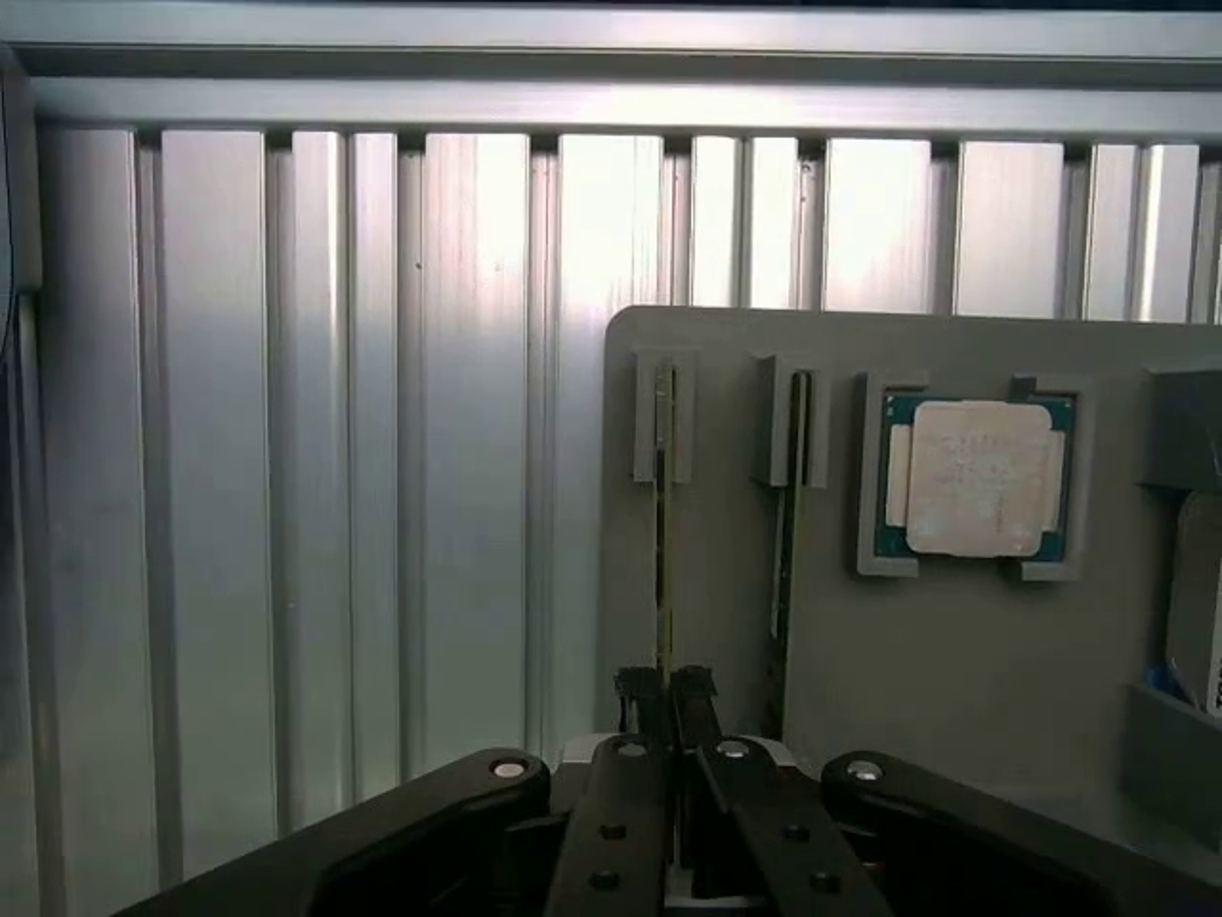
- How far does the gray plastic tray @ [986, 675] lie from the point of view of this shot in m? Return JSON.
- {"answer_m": 0.225}
